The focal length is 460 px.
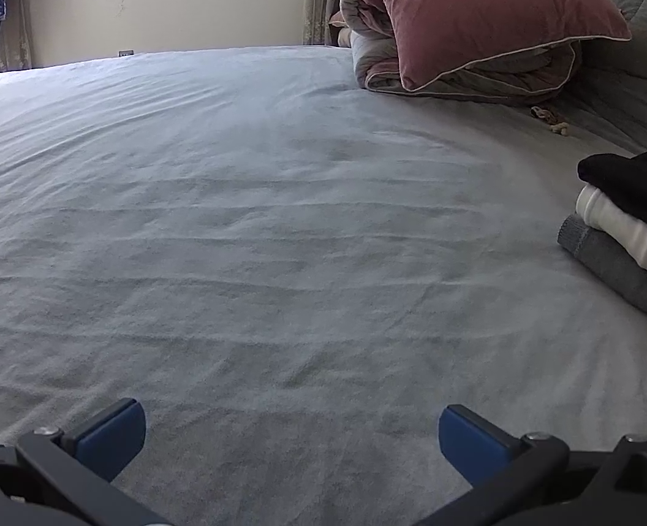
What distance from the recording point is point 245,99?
768 millimetres

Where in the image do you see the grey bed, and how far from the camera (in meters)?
[227, 232], 0.382 meters

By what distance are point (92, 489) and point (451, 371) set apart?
0.762 ft

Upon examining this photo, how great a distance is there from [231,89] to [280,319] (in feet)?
2.20

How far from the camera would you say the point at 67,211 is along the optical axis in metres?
0.40

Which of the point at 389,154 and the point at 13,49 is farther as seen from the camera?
the point at 13,49

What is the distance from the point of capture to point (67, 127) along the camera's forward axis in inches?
25.12

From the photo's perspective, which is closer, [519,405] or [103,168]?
[519,405]

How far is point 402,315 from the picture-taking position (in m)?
0.30

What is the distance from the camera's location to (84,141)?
57.8cm

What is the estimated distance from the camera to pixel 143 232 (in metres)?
0.38

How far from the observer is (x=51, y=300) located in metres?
0.29

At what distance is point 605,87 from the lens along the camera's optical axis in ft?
2.50

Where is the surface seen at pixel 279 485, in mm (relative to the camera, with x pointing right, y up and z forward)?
(-19, -102, 190)

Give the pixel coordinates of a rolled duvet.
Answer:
(475, 72)

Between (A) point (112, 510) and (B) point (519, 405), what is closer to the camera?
(A) point (112, 510)

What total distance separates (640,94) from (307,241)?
0.74 m

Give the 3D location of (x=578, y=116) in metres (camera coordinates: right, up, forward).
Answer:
(0.518, 0.302, 0.788)

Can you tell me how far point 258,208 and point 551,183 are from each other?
0.36 m
